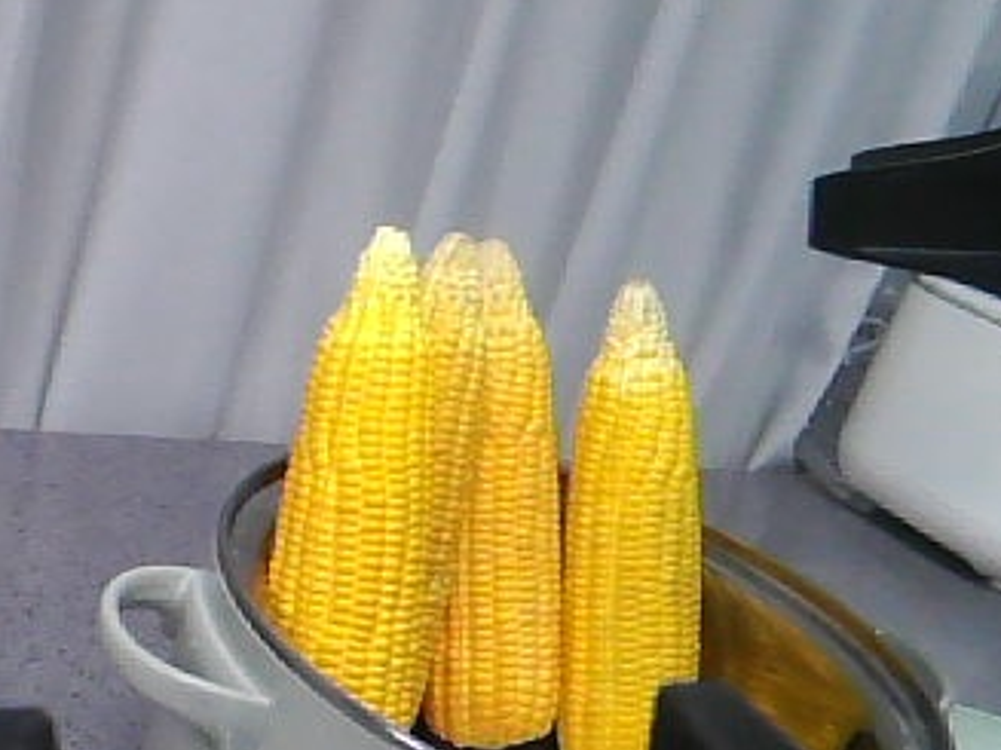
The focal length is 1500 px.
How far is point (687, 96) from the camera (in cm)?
91.2
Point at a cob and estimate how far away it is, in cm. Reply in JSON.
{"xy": [635, 466], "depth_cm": 53.4}
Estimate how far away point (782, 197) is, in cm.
97.7
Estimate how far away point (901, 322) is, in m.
1.031
